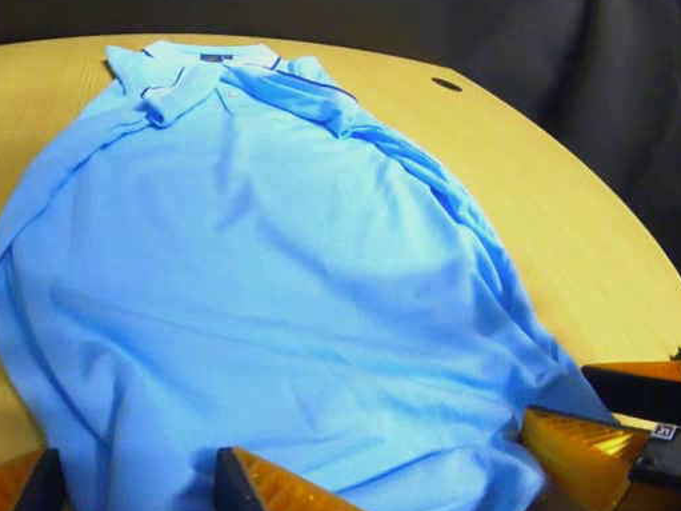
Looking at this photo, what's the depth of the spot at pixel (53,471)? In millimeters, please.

97 mm

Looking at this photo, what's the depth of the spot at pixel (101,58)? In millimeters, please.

406 mm

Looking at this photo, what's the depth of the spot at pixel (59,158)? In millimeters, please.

217 mm

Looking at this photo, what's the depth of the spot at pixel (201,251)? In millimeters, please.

204 mm

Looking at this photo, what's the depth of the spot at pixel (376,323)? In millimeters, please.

206 mm

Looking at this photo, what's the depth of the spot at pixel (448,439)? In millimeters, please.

174 mm

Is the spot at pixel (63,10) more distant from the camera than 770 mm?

No

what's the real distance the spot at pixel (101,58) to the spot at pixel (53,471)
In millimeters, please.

500 mm

